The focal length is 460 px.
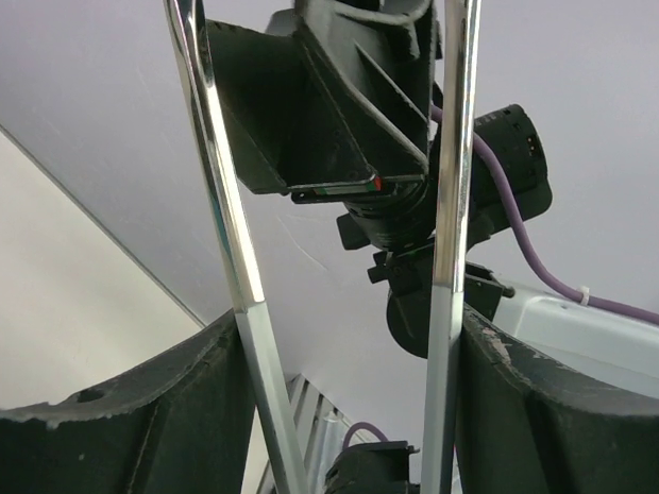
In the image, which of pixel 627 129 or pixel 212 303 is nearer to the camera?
pixel 627 129

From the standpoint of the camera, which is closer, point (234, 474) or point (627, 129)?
point (234, 474)

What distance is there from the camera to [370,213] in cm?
26.1

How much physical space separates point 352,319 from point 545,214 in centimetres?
29.0

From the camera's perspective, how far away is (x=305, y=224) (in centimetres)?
60.8

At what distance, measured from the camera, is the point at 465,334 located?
0.109m

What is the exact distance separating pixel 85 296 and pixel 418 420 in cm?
46.8

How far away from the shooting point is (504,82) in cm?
53.3

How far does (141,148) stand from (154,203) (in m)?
0.072

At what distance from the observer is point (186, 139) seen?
0.597 m

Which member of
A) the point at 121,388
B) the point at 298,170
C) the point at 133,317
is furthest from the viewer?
the point at 133,317

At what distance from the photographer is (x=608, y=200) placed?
1.829 ft

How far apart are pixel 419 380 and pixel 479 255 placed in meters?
0.203

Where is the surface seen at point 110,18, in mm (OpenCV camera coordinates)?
(-265, -277, 571)

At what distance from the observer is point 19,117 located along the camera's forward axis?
23.88 inches

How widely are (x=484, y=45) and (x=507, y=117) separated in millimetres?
309

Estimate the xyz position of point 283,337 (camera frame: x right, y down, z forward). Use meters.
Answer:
(-0.064, 0.127, 0.650)

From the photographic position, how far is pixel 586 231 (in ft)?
1.869

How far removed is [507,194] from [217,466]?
0.221 meters

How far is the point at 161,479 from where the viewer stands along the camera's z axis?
0.068m

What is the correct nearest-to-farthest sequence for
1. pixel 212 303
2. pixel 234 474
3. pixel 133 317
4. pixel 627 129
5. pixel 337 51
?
1. pixel 234 474
2. pixel 337 51
3. pixel 133 317
4. pixel 627 129
5. pixel 212 303

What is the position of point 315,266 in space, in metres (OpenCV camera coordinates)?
(-0.018, 0.026, 0.620)

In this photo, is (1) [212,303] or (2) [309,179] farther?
(1) [212,303]
